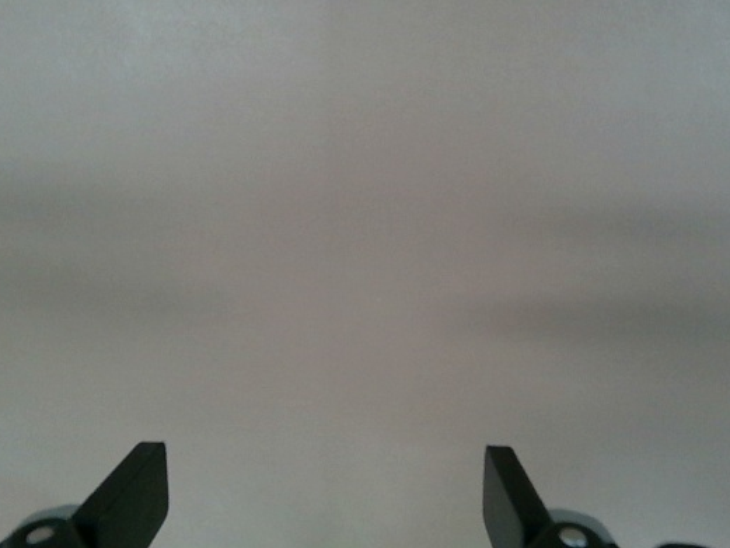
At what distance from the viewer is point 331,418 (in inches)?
22.68

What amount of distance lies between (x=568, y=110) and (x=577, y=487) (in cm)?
38.8

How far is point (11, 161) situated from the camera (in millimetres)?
515

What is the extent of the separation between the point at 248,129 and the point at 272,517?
434 millimetres

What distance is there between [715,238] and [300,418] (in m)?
0.435

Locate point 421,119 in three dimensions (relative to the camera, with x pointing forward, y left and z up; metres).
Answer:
(0.469, -0.049, 0.134)

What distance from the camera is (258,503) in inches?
24.50

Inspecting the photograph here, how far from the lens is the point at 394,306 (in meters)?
0.528

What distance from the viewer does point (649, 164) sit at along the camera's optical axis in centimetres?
46.3

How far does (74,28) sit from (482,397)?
51.4 cm

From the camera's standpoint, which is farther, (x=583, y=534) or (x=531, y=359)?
(x=531, y=359)

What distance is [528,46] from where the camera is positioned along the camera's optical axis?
0.442 metres

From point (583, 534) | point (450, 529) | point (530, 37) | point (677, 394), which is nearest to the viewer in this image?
point (583, 534)

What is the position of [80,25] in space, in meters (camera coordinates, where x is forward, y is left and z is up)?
(0.468, 0.250, 0.219)

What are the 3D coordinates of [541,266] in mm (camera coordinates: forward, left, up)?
(502, -164, 7)

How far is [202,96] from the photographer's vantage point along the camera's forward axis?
47.9cm

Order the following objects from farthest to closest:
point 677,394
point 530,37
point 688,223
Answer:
point 677,394, point 688,223, point 530,37

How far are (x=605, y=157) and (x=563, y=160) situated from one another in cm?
3.6

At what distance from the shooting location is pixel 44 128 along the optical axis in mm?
502

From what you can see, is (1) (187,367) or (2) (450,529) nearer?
(1) (187,367)

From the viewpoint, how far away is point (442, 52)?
0.450 metres

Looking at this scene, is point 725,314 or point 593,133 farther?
point 725,314

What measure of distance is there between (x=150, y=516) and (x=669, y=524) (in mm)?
616
